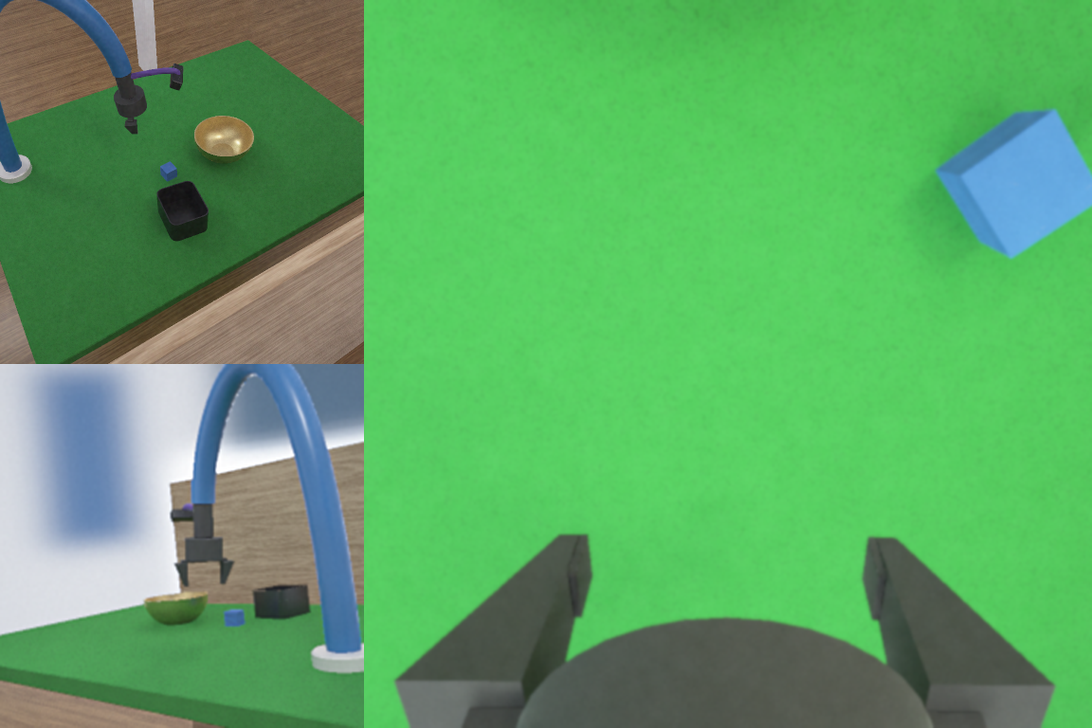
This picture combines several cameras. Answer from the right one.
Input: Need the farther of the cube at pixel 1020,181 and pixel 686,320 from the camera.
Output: Pixel 686,320 is the more distant one.
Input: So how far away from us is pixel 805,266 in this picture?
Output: 0.24 m or so.
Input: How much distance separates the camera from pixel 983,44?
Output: 0.21 m or so.
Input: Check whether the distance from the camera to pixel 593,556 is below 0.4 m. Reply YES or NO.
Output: YES
